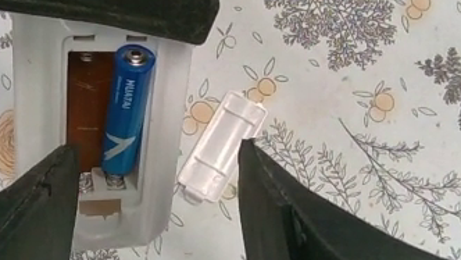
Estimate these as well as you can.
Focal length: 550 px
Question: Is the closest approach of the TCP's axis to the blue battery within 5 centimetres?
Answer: yep

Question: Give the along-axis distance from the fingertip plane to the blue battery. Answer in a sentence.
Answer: Measured along the approach axis, the fingertips are short of the blue battery by 0.9 centimetres.

